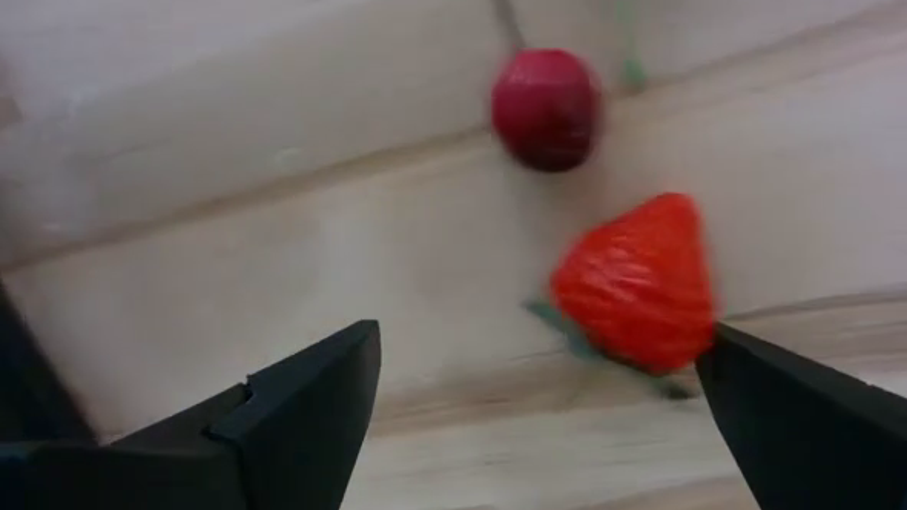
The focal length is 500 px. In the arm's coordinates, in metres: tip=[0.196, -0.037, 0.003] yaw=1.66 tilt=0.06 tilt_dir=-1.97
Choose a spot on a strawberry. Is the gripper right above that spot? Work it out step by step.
Strawberry: pixel (629, 281)
Going straight down, the gripper lands at: (539, 319)
Offset right in the image: about 0.015 m
Offset up in the image: about 0.021 m
Image right, in the arm's axes = (cos(yaw), sin(yaw)) = (cos(1.66), sin(1.66)) = (-0.089, 0.996)
Image up, in the arm's axes = (-sin(yaw), cos(yaw)) = (-0.996, -0.089)
Move = offset right * image right + offset up * image up = 0.015 * (-0.089, 0.996) + 0.021 * (-0.996, -0.089) = (-0.022, 0.013) m
Target = tip + move = (0.196, -0.037) + (-0.022, 0.013) = (0.174, -0.024) m
Distance to move = sqrt((-0.022)^2 + 0.013^2) = 0.026 m
Lined up (within 0.02 m)? 0.026 >= 0.02, so no
